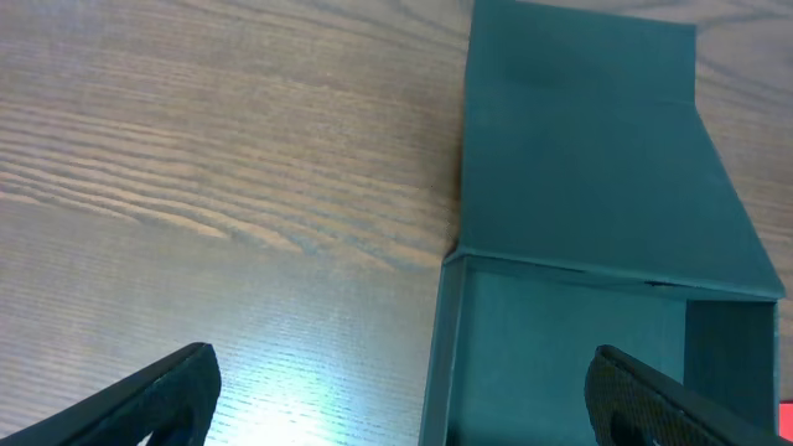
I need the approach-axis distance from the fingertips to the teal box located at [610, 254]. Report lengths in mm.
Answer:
146 mm in the pointing direction.
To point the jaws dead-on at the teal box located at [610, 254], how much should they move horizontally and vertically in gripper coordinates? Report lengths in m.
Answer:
To center the teal box located at [610, 254] on the tool axis, the gripper moves 0.132 m to the right and 0.056 m down.
